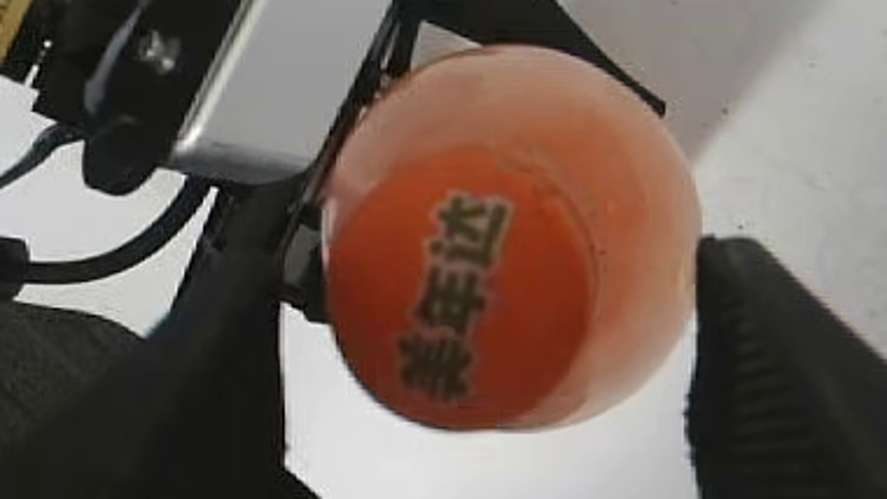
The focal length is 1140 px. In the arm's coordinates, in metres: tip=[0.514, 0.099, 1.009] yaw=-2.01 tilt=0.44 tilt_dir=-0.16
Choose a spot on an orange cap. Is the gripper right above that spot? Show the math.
Orange cap: pixel (461, 264)
Spot straight below the gripper: (489, 332)
Gap right in the picture ≈ -0.002 m
Gap up in the picture ≈ 0.008 m
Picture right, in the arm's axes = (cos(yaw), sin(yaw)) = (cos(-2.01), sin(-2.01)) = (-0.425, -0.905)
Picture up, in the arm's axes = (-sin(yaw), cos(yaw)) = (0.905, -0.425)
Move = gap right × picture right + gap up × picture up = -0.002 × (-0.425, -0.905) + 0.008 × (0.905, -0.425) = (0.008, -0.002) m
New position = tip + move = (0.514, 0.099) + (0.008, -0.002) = (0.522, 0.097) m
Distance to move = √(0.008² + (-0.002)²) = 0.008 m
Lined up (within 0.02 m)? 0.008 < 0.02, so yes
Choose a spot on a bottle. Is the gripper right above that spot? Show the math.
Bottle: pixel (512, 218)
Spot straight below the gripper: (489, 332)
Gap right in the picture ≈ 0.003 m
Gap up in the picture ≈ 0.012 m
Picture right, in the arm's axes = (cos(yaw), sin(yaw)) = (cos(-2.01), sin(-2.01)) = (-0.425, -0.905)
Picture up, in the arm's axes = (-sin(yaw), cos(yaw)) = (0.905, -0.425)
Move = gap right × picture right + gap up × picture up = 0.003 × (-0.425, -0.905) + 0.012 × (0.905, -0.425) = (0.010, -0.008) m
New position = tip + move = (0.514, 0.099) + (0.010, -0.008) = (0.524, 0.091) m
Distance to move = √(0.010² + (-0.008)²) = 0.013 m
Lined up (within 0.02 m)? 0.013 < 0.02, so yes
